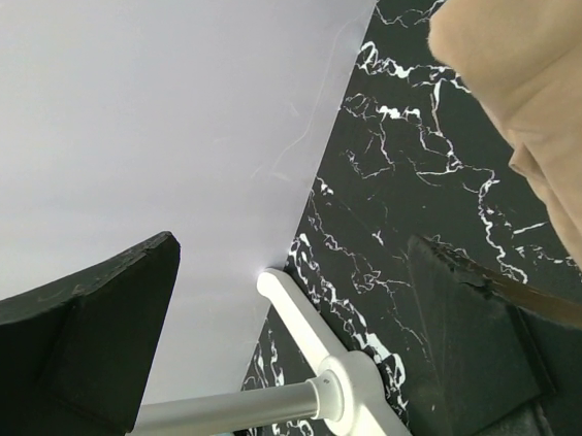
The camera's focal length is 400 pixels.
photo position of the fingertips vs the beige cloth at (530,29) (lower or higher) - lower
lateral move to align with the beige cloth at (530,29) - 0.100 meters to the right
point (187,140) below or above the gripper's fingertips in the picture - above
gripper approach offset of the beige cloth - 0.080 meters
